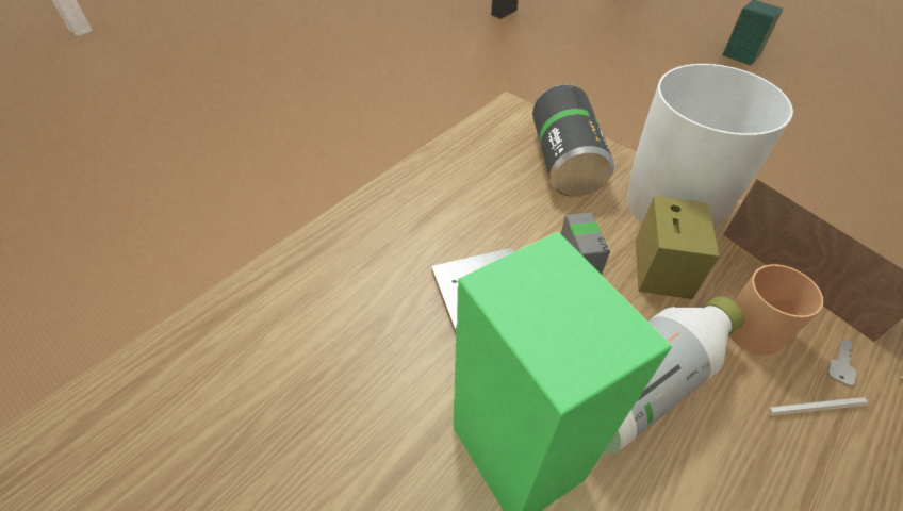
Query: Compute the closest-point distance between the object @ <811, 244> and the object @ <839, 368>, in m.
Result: 0.02 metres
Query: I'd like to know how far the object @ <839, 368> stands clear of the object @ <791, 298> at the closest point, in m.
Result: 0.03 metres
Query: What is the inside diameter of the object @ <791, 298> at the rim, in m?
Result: 0.05 metres
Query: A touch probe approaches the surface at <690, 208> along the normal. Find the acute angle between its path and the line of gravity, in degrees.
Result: 0 deg
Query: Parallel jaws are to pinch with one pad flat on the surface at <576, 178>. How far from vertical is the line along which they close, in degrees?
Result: 90 deg
